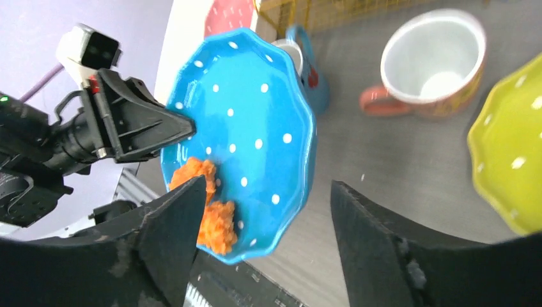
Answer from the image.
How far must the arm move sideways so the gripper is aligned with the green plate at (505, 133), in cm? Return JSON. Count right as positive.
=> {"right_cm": 23.2}
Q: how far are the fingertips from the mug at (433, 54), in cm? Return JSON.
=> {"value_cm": 22.8}
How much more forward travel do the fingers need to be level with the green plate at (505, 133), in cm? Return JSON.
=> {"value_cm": 10.5}
